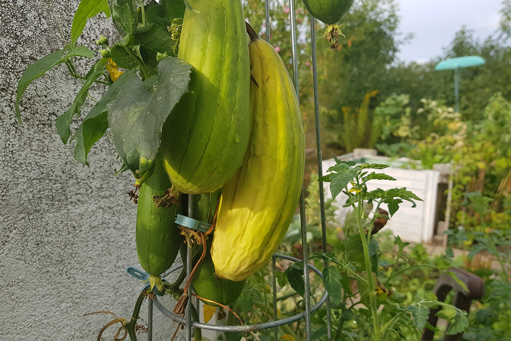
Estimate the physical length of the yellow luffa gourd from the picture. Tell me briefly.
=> Around 25.8 cm, longest side.
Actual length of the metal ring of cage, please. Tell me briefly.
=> close to 20.0 cm
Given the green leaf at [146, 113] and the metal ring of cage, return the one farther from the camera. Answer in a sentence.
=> That's the metal ring of cage.
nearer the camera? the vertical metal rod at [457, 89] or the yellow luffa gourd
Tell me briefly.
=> the yellow luffa gourd
